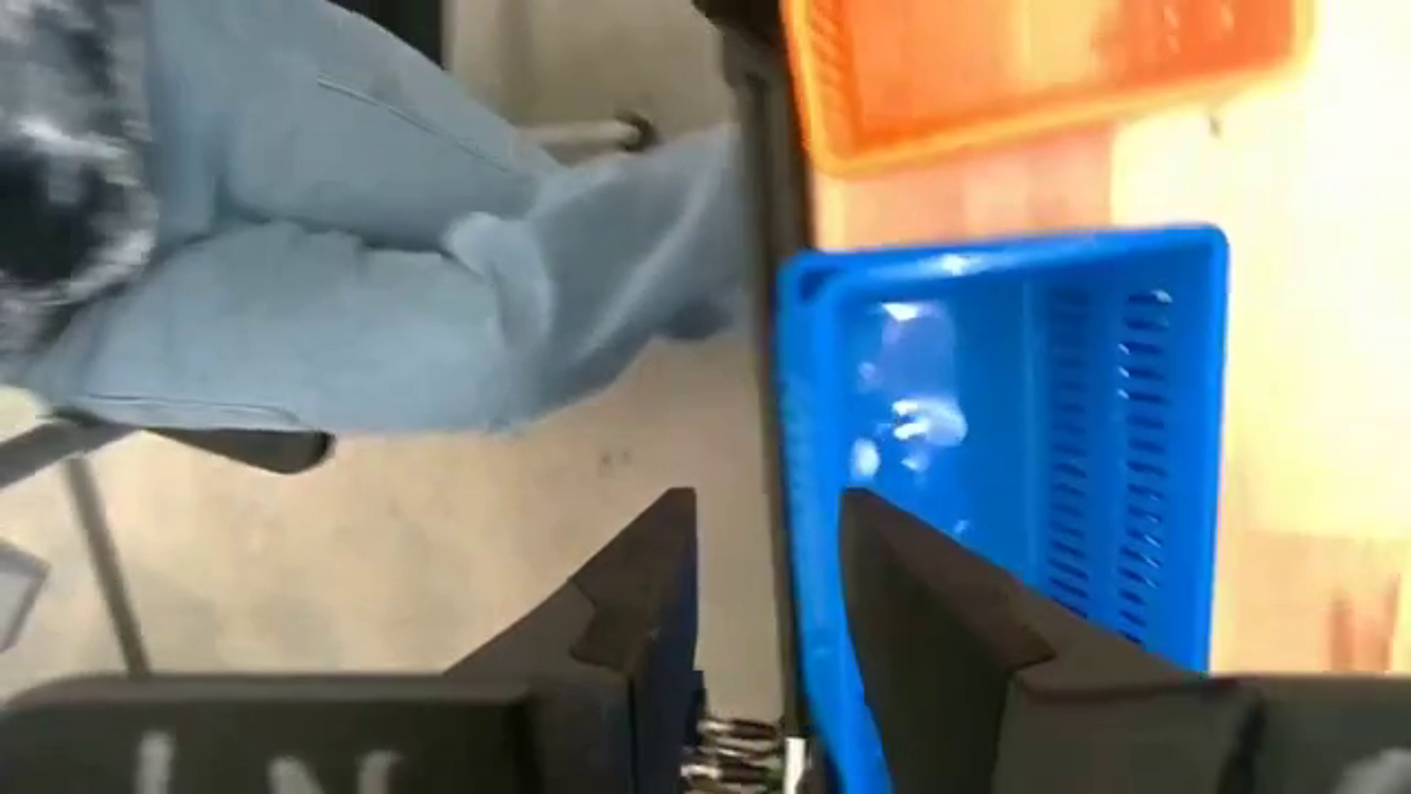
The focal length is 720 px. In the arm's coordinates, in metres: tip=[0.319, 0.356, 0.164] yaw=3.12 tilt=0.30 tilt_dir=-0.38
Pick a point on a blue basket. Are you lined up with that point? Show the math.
Blue basket: pixel (1002, 365)
Where the gripper would land: (853, 353)
Offset right in the picture ~ 0.049 m
Offset up in the picture ~ -0.004 m
Picture right, in the arm's axes = (cos(yaw), sin(yaw)) = (cos(3.12), sin(3.12)) = (-1.000, 0.022)
Picture up, in the arm's axes = (-sin(yaw), cos(yaw)) = (-0.022, -1.000)
Move = offset right * picture right + offset up * picture up = 0.049 * (-1.000, 0.022) + (-0.004) * (-0.022, -1.000) = (-0.049, 0.005) m
New position = tip + move = (0.319, 0.356) + (-0.049, 0.005) = (0.270, 0.361) m
Distance to move = sqrt((-0.049)**2 + 0.005**2) = 0.049 m
Lined up (within 0.02 m)? 0.049 >= 0.02, so no
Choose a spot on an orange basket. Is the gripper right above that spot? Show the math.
Orange basket: pixel (933, 78)
Where the gripper would land: (853, 353)
Offset right in the picture ~ 0.020 m
Offset up in the picture ~ 0.089 m
Picture right, in the arm's axes = (cos(yaw), sin(yaw)) = (cos(3.12), sin(3.12)) = (-1.000, 0.022)
Picture up, in the arm's axes = (-sin(yaw), cos(yaw)) = (-0.022, -1.000)
Move = offset right * picture right + offset up * picture up = 0.020 * (-1.000, 0.022) + 0.089 * (-0.022, -1.000) = (-0.022, -0.089) m
New position = tip + move = (0.319, 0.356) + (-0.022, -0.089) = (0.297, 0.267) m
Distance to move = sqrt((-0.022)**2 + (-0.089)**2) = 0.092 m
Lined up (within 0.02 m)? 0.092 >= 0.02, so no
